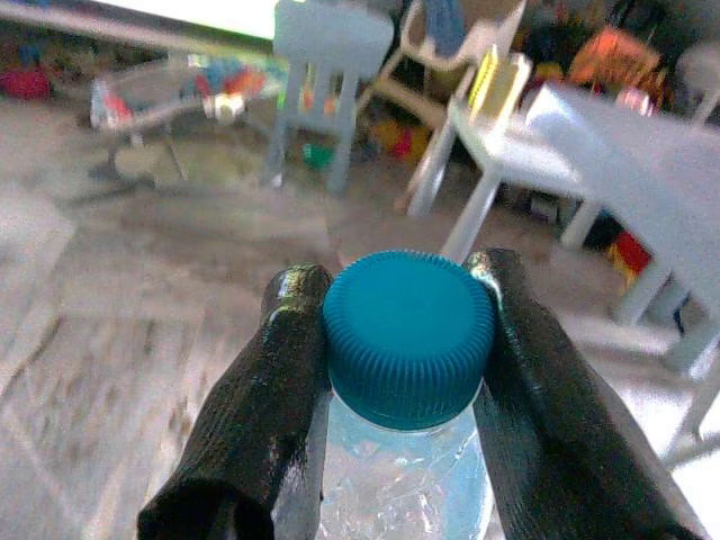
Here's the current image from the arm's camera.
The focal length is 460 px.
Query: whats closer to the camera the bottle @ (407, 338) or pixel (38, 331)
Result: The bottle @ (407, 338).
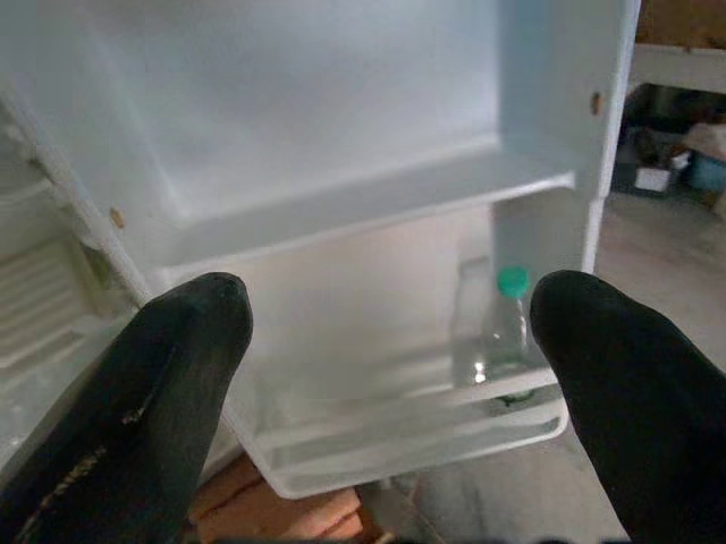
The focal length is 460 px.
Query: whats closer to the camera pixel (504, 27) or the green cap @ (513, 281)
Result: Pixel (504, 27).
